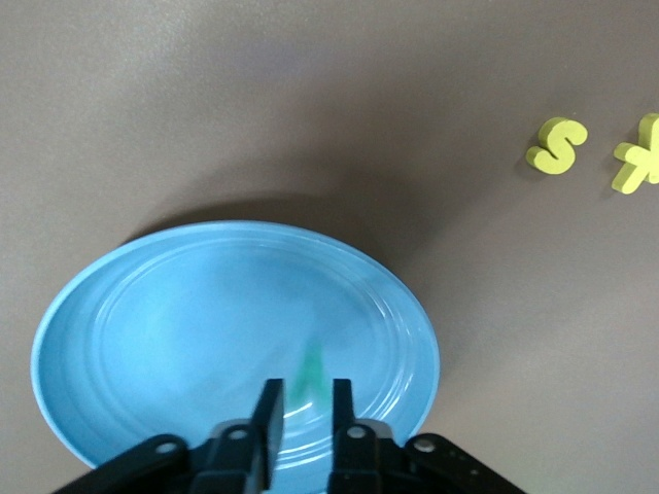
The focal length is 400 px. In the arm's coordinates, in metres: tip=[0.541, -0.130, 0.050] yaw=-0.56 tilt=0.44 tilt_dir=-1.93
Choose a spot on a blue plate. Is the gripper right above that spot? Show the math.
Blue plate: at (166, 339)
Where the gripper would land: (303, 325)
Offset right in the picture ≈ -0.071 m
Offset up in the picture ≈ -0.002 m
Picture right, in the arm's axes = (cos(yaw), sin(yaw)) = (cos(-0.56), sin(-0.56)) = (0.847, -0.531)
Picture up, in the arm's axes = (-sin(yaw), cos(yaw)) = (0.531, 0.847)
Move = offset right · picture right + offset up · picture up = -0.071 · (0.847, -0.531) + (-0.002) · (0.531, 0.847) = (-0.061, 0.036) m
Target = tip + move = (0.541, -0.130) + (-0.061, 0.036) = (0.480, -0.094) m
Distance to move = √((-0.061)² + 0.036²) = 0.071 m
Lined up (within 0.02 m)? 0.071 ≥ 0.02, so no
